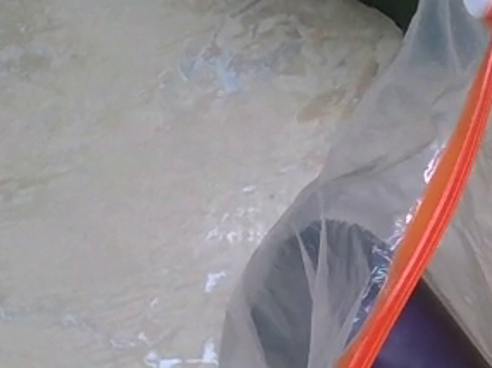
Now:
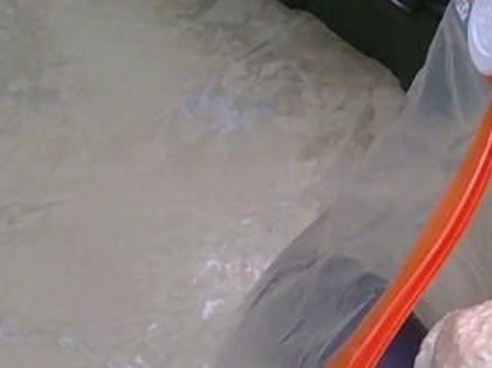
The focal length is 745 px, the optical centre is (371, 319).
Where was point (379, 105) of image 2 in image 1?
[382, 59]
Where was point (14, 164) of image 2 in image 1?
[8, 137]
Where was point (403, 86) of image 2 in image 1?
[403, 36]
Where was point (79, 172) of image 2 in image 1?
[75, 143]
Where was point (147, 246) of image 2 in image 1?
[146, 218]
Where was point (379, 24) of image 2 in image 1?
out of view
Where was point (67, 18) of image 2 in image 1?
out of view
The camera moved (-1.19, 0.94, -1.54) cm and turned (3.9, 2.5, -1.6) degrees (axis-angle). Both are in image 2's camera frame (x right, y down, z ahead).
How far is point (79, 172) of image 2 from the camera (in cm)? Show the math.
In image 1: (75, 143)
Lens distortion: small
With the camera's turn undone = (75, 143) rotated by (-3.9, -2.5, 1.6) degrees = (46, 184)
Parallax in x = 46 - 79 = -33 px
Pixels from centre = 46 - 371 = -325 px
Depth = (focal length · move right - pixels from centre · move ahead) / parallax = (745 · (-1.19) - (-325) · (-1.54)) / (-33) = (-886.55 - 500.5) / (-33) = -1387.05 / (-33) = 42.0 cm
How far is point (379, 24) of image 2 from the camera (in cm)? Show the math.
In image 1: out of view, so can't triangulate
Depth by eye ≈ 37.0 cm
